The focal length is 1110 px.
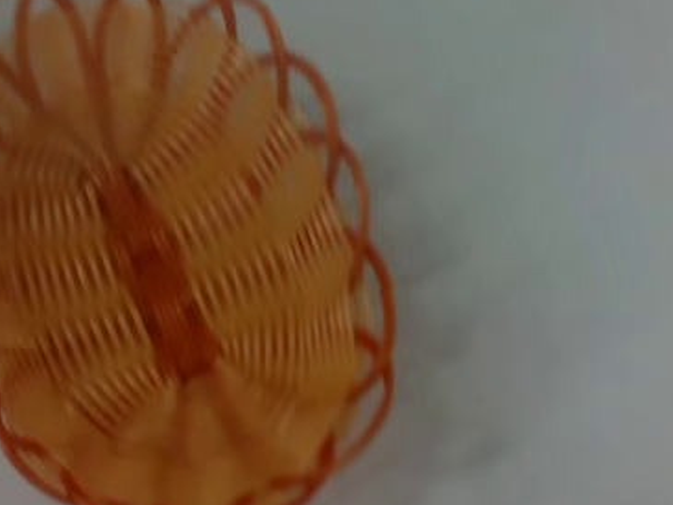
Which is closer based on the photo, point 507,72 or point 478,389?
point 478,389

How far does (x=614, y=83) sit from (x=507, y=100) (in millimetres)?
36

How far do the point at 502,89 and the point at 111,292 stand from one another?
147mm

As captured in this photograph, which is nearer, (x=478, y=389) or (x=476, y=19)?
(x=478, y=389)

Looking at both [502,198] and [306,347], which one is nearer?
[306,347]

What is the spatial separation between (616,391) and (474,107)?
0.103 meters

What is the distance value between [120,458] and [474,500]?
0.100 meters

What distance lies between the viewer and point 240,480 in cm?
29.1

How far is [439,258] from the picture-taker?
1.148 feet

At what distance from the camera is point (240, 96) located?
340 millimetres

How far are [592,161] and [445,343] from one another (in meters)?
0.081

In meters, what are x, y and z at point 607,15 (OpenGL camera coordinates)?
(0.092, 0.081, -0.392)

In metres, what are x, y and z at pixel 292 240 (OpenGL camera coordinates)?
(-0.013, 0.004, -0.327)

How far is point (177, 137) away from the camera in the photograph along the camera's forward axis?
349mm

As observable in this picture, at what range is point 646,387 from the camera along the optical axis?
0.336 metres

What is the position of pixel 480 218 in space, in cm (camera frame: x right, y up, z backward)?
(4.5, 1.1, -35.7)

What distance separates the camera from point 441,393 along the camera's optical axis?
33.2 cm

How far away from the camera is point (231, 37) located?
338mm

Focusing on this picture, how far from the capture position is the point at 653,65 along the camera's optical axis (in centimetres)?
38.5

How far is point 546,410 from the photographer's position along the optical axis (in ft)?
1.087

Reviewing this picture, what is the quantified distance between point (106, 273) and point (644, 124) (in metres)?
0.181
